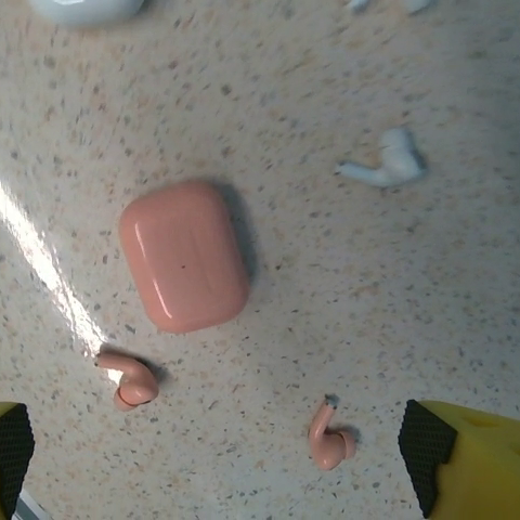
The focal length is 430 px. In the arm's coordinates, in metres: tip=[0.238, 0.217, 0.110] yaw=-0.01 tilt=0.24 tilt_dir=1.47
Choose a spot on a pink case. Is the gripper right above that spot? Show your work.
Pink case: pixel (183, 256)
Going straight down, the gripper lands at: (209, 309)
Gap right in the picture ≈ -0.010 m
Gap up in the picture ≈ 0.022 m
Picture right, in the arm's axes = (cos(yaw), sin(yaw)) = (cos(-0.01), sin(-0.01)) = (1.000, -0.010)
Picture up, in the arm's axes = (-sin(yaw), cos(yaw)) = (0.010, 1.000)
Move = gap right × picture right + gap up × picture up = -0.010 × (1.000, -0.010) + 0.022 × (0.010, 1.000) = (-0.010, 0.022) m
Target = tip + move = (0.238, 0.217) + (-0.010, 0.022) = (0.228, 0.239) m
Distance to move = √((-0.010)² + 0.022²) = 0.024 m
Lined up (within 0.02 m)? 0.024 ≥ 0.02, so no
